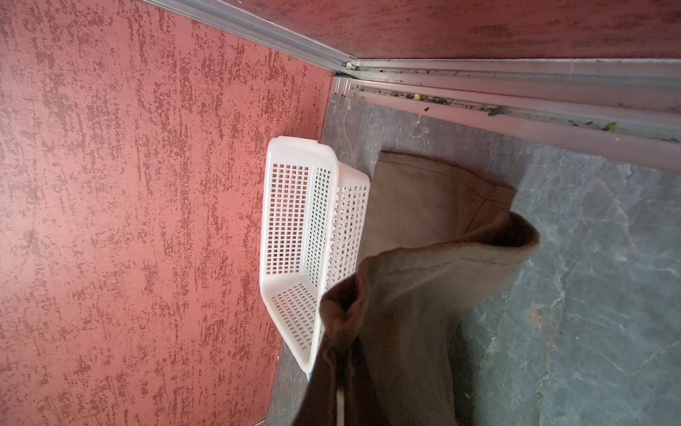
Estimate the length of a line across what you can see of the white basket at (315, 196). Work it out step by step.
Physical size: about 34.6 cm
Edges: (296, 358), (321, 144)
Size in pixels = sqrt((321 - 296)^2 + (358 - 144)^2) = 215 px
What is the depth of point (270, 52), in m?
0.448
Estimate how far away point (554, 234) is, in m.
0.216
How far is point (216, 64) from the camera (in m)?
0.412
